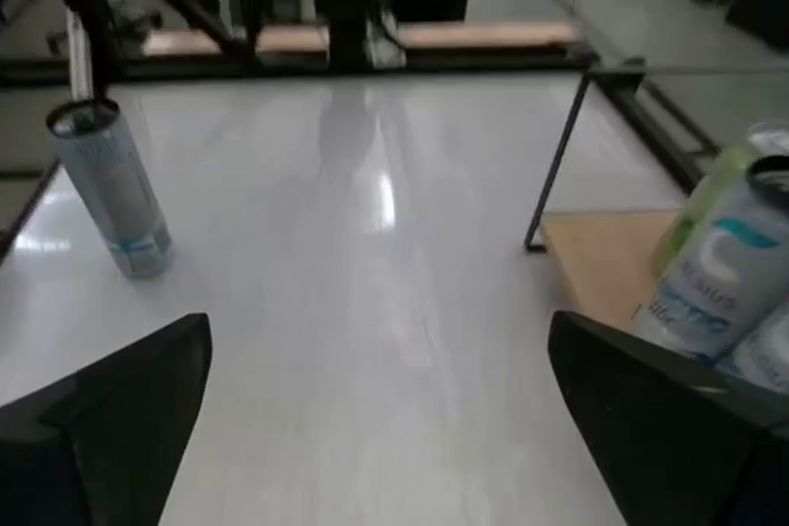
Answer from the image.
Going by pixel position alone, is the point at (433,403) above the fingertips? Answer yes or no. no
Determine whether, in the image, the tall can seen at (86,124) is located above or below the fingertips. above
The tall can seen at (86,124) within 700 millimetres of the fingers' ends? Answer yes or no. yes
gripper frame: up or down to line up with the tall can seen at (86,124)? up
